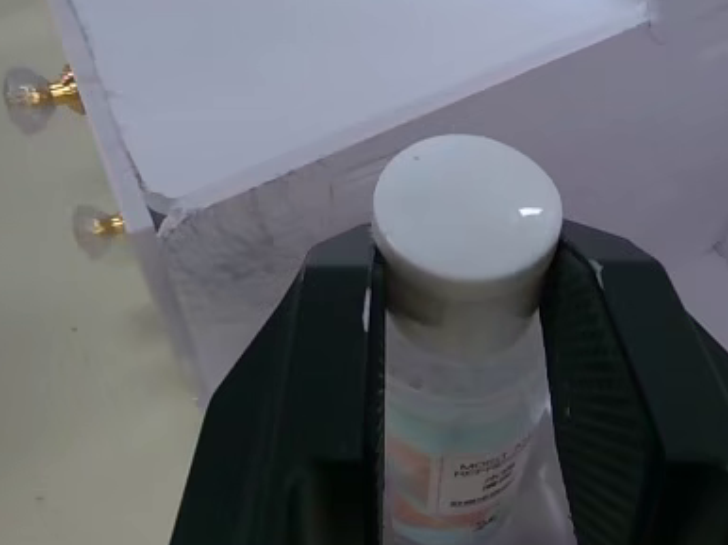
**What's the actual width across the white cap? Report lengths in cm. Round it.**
Looks like 2 cm.

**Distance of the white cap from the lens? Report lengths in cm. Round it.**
It's roughly 9 cm from the lens.

